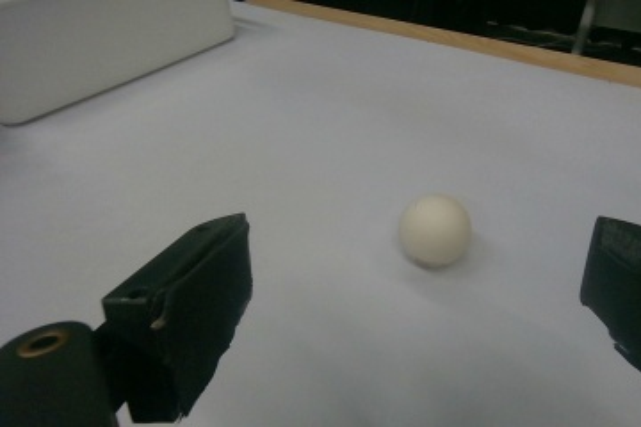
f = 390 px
[INFO] the ball grip opening (cm): 3.9
[INFO] the ball z distance from camera (cm): 19.8
